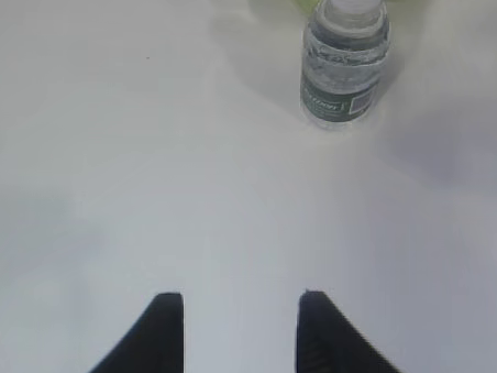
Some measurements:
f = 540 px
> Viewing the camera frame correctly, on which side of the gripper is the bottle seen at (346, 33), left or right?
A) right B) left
A
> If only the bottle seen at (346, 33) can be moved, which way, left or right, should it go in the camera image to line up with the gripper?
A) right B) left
B
